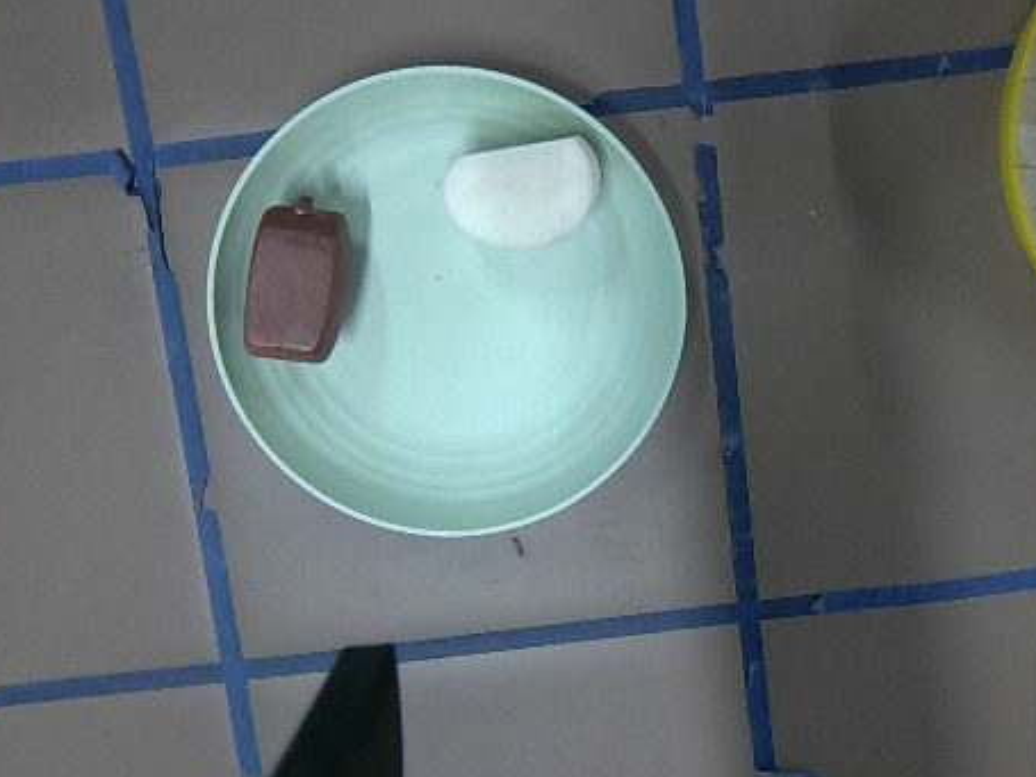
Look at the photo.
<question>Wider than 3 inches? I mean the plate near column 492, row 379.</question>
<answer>Yep.</answer>
